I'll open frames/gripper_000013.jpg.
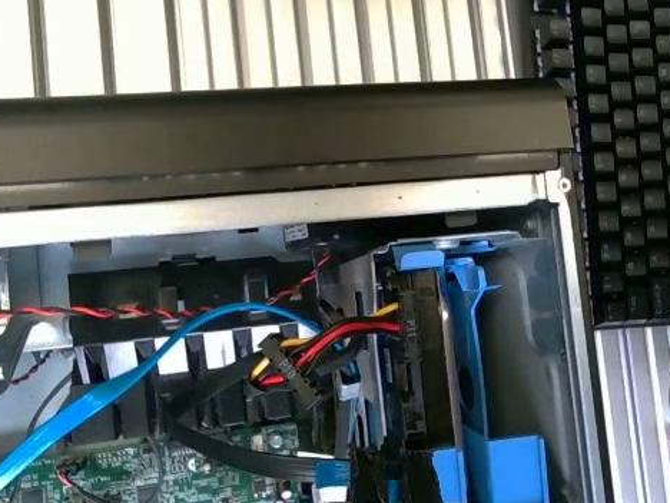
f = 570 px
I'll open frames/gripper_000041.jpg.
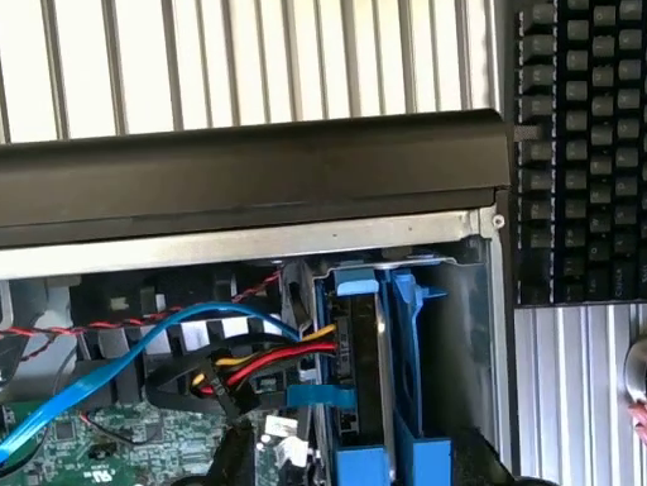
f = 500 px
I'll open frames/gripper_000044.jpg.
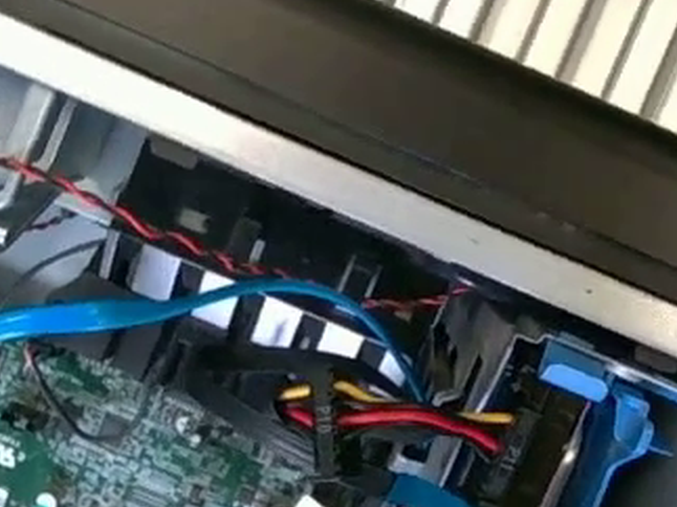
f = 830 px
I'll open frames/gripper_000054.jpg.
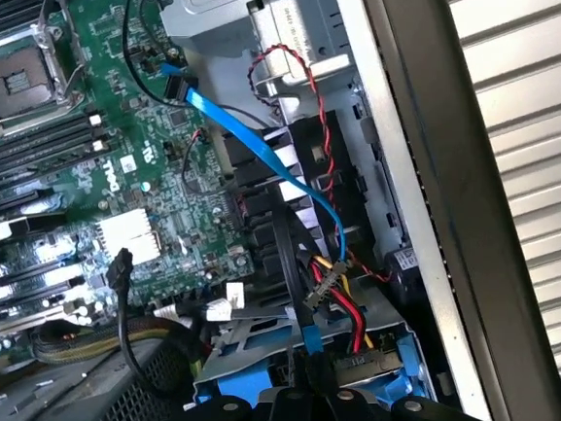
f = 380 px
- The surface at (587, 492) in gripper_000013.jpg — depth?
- Approximately 0.197 meters.
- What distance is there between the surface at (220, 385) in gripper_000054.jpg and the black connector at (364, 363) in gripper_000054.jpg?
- About 0.073 meters, straight-line.
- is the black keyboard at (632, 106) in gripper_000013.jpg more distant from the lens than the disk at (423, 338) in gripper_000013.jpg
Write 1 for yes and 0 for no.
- 1
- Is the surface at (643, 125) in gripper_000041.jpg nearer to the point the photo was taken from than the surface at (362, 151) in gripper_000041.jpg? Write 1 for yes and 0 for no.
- 0
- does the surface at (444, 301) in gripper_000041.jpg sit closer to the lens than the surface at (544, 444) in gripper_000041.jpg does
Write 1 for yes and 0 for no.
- 1
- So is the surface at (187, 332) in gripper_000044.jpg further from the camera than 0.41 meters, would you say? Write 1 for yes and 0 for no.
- 0
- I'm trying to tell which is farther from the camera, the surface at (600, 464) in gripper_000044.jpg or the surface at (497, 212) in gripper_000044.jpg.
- The surface at (600, 464) in gripper_000044.jpg, I'd say.
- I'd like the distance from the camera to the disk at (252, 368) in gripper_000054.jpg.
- 0.194 meters from the camera.
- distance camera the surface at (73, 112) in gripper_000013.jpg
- I'd estimate 0.177 meters.
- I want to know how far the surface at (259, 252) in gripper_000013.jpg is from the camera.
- It's 0.239 meters away.
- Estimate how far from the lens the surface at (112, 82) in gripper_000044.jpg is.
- Roughly 0.188 meters.
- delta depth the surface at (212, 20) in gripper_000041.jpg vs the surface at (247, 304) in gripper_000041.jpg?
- 0.092 meters.
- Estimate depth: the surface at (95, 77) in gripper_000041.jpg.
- Looks like 0.333 meters.
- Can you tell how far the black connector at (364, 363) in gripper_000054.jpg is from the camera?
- About 0.179 meters.
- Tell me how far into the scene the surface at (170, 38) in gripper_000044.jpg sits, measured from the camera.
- 0.185 meters or so.
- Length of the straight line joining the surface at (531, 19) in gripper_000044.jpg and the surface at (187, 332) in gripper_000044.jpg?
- Estimated: 0.199 meters.
